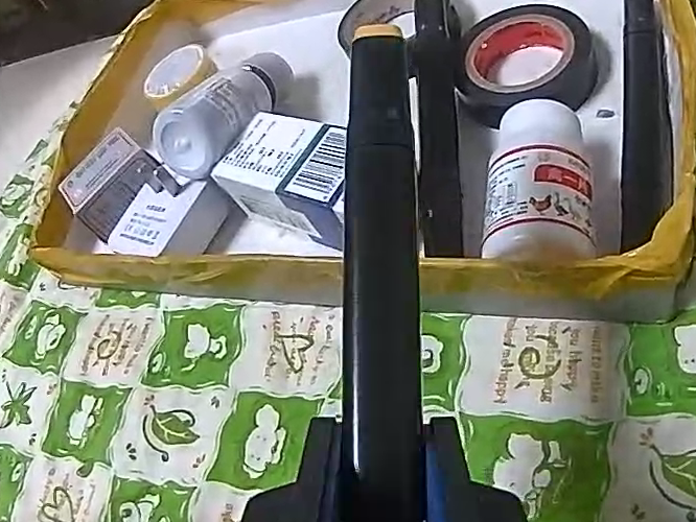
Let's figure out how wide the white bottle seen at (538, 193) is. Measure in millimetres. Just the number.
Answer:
33
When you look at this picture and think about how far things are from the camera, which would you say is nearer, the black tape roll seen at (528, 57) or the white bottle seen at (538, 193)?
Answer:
white bottle
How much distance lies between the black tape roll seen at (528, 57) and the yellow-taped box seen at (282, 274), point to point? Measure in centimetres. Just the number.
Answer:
14.5
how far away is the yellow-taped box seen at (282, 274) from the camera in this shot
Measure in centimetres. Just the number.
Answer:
21.5
